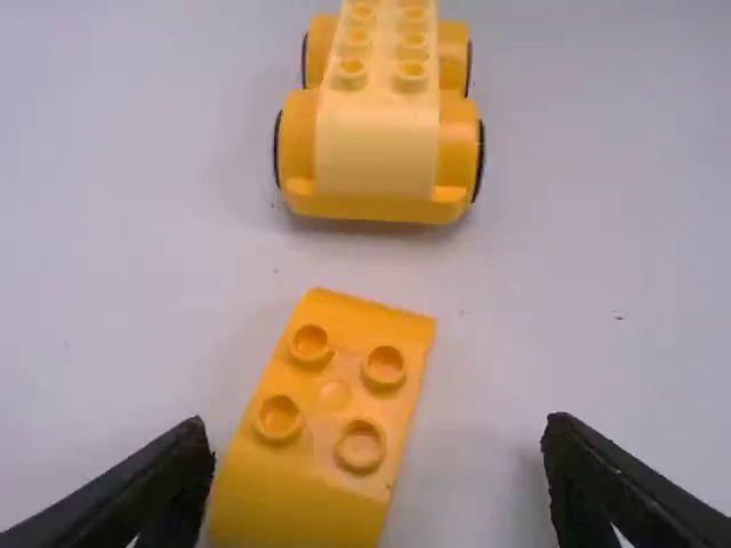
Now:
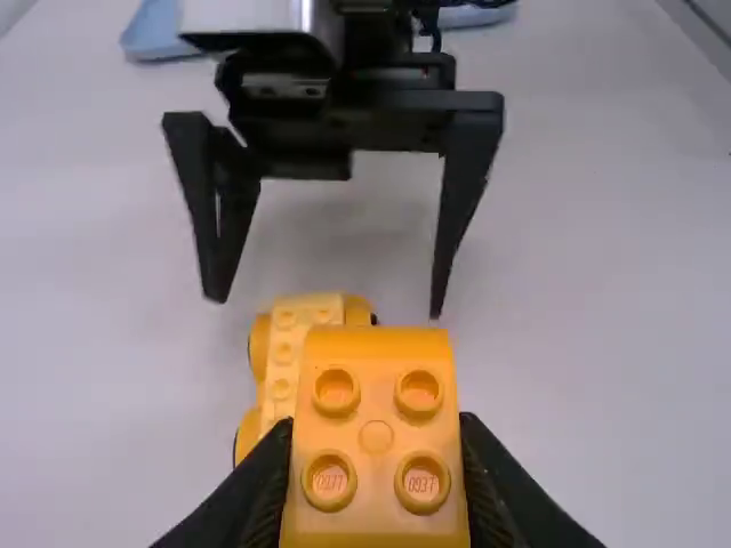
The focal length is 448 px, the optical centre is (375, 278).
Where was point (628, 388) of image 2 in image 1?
out of view
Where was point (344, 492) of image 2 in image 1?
moved
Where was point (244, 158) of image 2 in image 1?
out of view
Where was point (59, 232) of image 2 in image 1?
out of view
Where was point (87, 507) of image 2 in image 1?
[60, 210]
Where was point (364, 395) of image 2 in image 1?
moved
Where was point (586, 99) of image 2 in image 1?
out of view
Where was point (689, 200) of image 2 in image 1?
out of view
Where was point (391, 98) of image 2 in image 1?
out of view
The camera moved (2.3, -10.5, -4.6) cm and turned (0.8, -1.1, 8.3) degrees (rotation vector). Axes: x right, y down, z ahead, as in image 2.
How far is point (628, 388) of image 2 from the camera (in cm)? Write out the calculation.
Same point in image 1: out of view, so can't triangulate
Depth ≈ 20.3 cm
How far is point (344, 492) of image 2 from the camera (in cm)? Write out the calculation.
Same point in image 1: it moved, so can't triangulate
Depth ≈ 7.9 cm
